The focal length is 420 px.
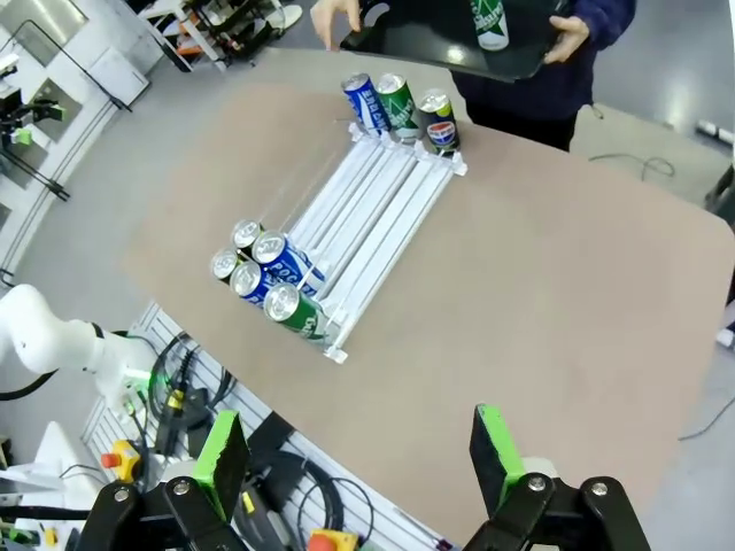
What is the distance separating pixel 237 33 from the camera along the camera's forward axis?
103.96 inches

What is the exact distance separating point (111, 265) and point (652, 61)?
3.431 meters

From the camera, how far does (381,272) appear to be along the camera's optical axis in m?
0.639

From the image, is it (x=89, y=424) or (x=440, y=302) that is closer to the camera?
(x=440, y=302)

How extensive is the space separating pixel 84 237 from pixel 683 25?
4366 millimetres

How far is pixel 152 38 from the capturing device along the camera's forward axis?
129.99 inches

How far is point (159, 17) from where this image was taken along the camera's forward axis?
2778mm

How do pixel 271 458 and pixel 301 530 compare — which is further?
pixel 271 458

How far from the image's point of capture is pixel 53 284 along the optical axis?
267.6 cm

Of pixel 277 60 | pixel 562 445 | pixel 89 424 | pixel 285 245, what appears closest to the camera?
pixel 562 445

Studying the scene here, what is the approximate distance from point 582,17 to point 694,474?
54.89 inches

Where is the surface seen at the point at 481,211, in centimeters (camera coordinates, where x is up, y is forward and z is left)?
(11.5, 62.9, -17.6)

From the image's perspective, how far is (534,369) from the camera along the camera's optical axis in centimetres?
51.6

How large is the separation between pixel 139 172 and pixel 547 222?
2.953 m

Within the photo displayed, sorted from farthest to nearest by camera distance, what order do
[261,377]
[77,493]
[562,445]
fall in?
1. [77,493]
2. [261,377]
3. [562,445]

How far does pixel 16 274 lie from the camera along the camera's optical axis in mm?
3103

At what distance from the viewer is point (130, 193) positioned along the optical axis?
8.614 ft

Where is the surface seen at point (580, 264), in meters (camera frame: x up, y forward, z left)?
(0.030, 0.543, -0.301)

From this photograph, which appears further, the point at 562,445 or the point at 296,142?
the point at 296,142

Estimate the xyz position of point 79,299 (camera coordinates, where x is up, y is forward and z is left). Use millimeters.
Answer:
(-92, 2433, 2014)

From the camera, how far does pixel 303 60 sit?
8.031ft

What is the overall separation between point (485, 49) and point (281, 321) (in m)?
0.551

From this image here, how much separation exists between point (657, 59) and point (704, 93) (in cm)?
32.2
